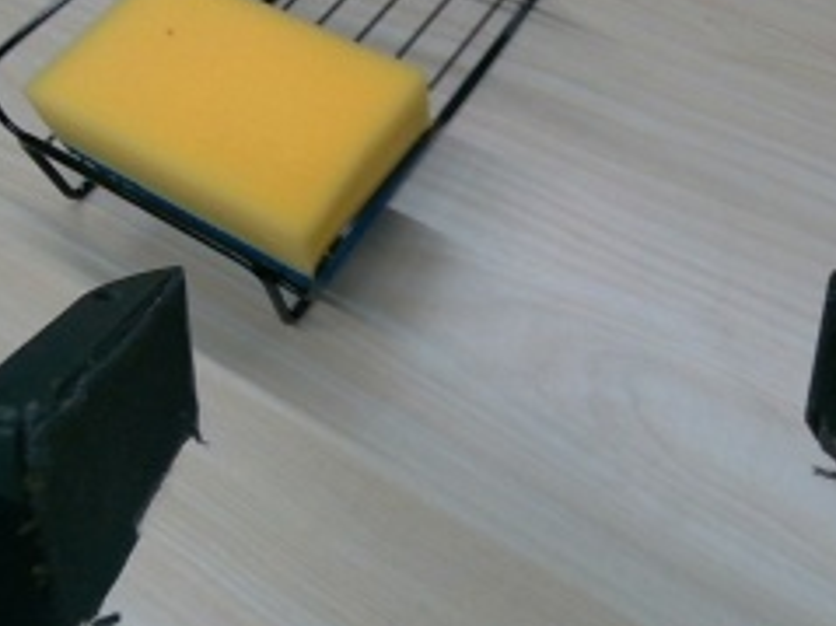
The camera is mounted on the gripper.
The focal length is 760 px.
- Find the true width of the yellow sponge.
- Around 72 mm, I'd say.
